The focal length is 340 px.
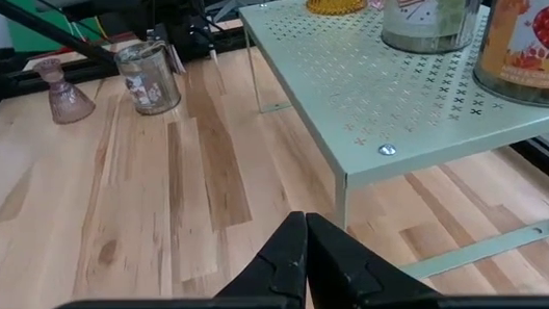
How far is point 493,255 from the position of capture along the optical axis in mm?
294

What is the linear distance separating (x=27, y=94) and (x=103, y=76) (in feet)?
0.480

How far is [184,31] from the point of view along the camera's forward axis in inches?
25.92

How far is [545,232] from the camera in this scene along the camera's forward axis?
0.302 metres

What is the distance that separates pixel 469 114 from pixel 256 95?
38.4cm

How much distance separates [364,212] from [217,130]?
246 millimetres

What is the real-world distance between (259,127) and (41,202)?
0.294m

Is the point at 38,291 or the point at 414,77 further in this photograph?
the point at 38,291

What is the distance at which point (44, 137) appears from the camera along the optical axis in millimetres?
528

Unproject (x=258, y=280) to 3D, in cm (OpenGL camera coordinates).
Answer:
(-0.3, -2.4, -6.2)

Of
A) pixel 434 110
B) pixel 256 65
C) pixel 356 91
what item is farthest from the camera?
pixel 256 65

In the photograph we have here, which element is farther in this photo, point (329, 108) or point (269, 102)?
point (269, 102)

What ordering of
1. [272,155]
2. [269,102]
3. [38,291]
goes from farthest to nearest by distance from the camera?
1. [269,102]
2. [272,155]
3. [38,291]

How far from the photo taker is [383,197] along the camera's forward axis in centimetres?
36.0

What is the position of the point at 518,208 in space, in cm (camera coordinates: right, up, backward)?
(24.4, -5.4, -32.9)

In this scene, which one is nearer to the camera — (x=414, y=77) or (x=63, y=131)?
(x=414, y=77)

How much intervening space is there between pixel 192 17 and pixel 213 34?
2.48 inches

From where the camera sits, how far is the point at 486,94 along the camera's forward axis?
223 millimetres

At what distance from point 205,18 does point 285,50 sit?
46.4cm

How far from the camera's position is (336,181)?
19.8 cm

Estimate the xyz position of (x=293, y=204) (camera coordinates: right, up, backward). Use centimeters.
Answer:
(2.1, -5.5, -36.7)

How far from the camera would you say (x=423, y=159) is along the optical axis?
18.8 cm

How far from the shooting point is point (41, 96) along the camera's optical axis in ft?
2.107
